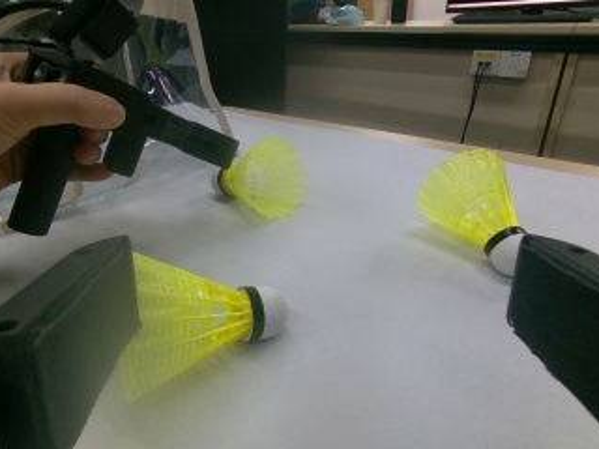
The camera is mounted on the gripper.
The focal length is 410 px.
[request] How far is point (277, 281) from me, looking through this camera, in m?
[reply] That's 0.250 m.
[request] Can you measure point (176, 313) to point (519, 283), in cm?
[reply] Roughly 13.0 cm.
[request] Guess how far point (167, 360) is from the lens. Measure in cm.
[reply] Point (167, 360) sits about 16.8 cm away.
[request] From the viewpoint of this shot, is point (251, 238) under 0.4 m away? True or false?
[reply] true
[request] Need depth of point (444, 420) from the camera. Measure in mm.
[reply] The depth is 165 mm.
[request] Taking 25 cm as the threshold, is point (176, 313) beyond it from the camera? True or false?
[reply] false
